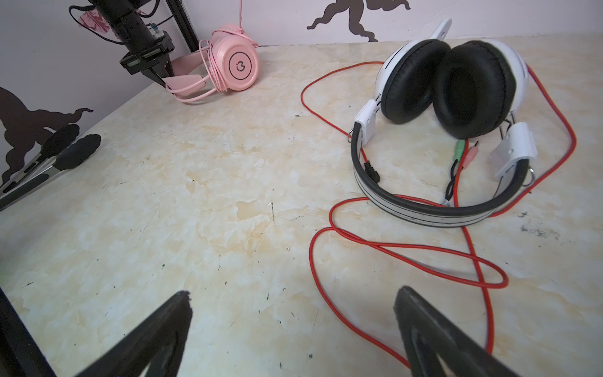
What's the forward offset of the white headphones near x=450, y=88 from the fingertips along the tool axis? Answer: 22.6 centimetres.
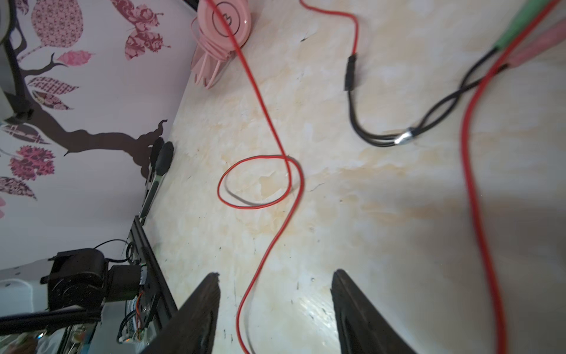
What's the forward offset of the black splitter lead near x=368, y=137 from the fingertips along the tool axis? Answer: 9.8 centimetres.
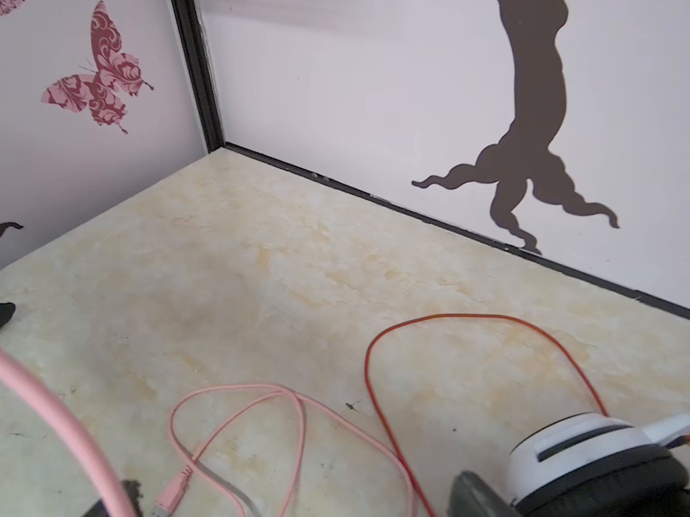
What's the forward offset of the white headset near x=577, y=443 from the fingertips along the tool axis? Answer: 10.6 centimetres.
